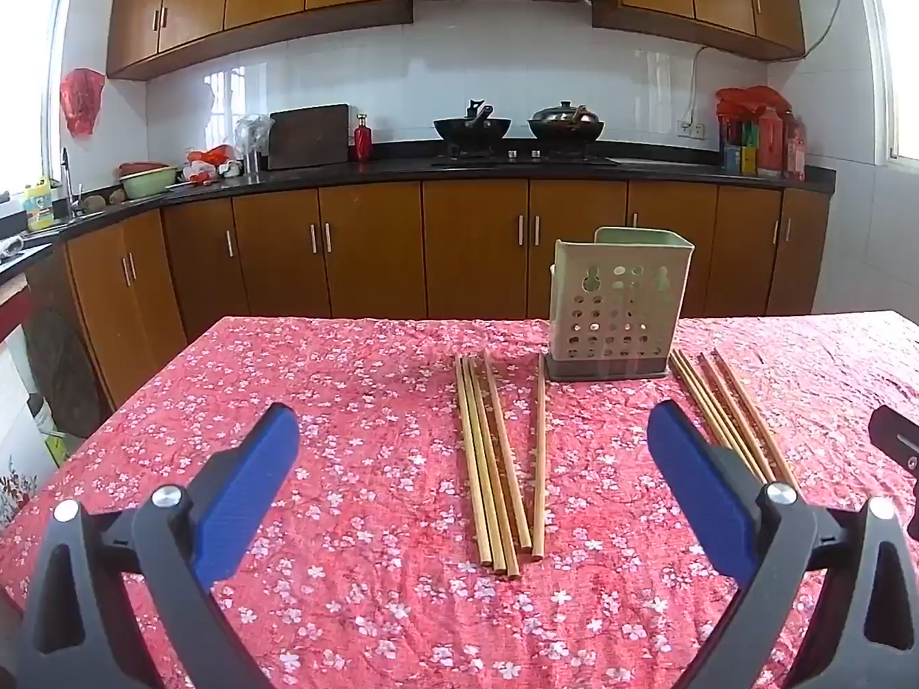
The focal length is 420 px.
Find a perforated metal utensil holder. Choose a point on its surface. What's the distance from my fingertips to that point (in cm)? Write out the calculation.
Where the fingertips would meet: pixel (474, 400), depth ≈ 13.1 cm
Perforated metal utensil holder: pixel (615, 302), depth ≈ 37.8 cm
Ahead = object depth − fingertip depth = 37.8 − 13.1 = 24.7 cm
Right of the fingertips ≈ 13.0 cm
Down from the fingertips ≈ -2.4 cm
Straight-line distance = √(ahead² + right² + down²) = √(24.7² + 13.0² + (-2.4)²) = 28.0 cm
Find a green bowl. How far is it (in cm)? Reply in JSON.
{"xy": [142, 184], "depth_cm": 154.2}
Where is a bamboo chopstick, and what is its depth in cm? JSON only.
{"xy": [494, 389], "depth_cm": 39.0}
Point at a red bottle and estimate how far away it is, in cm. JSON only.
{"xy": [364, 138], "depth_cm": 181.1}
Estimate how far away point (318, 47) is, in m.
1.726
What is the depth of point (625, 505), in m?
0.251
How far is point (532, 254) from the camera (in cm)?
152.9
